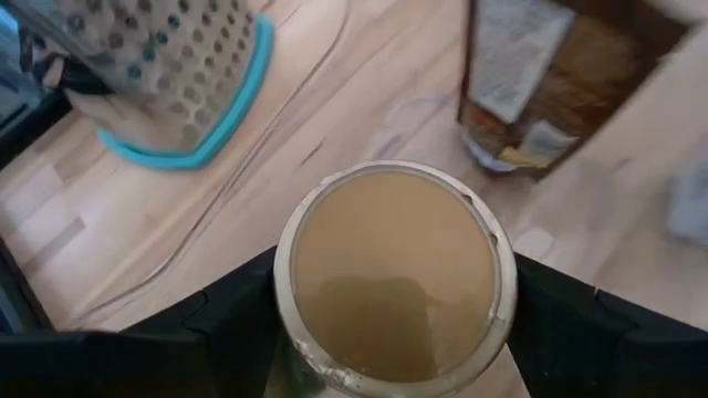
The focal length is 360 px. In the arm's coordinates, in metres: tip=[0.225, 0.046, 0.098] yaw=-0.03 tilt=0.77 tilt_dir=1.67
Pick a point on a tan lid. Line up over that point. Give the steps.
Tan lid: pixel (394, 265)
Where the gripper would land: (390, 264)
Offset right in the image ≈ 0.001 m
Offset up in the image ≈ -0.006 m
Image right, in the arm's axes = (cos(yaw), sin(yaw)) = (cos(-0.03), sin(-0.03)) = (1.000, -0.030)
Image up, in the arm's axes = (-sin(yaw), cos(yaw)) = (0.030, 1.000)
Move = offset right × image right + offset up × image up = 0.001 × (1.000, -0.030) + (-0.006) × (0.030, 1.000) = (0.001, -0.006) m
Goal = tip + move = (0.225, 0.046) + (0.001, -0.006) = (0.226, 0.040) m
Length of the move = √(0.001² + (-0.006)²) = 0.006 m
Lined up before the move (within 0.02 m)? 0.006 < 0.02, so yes
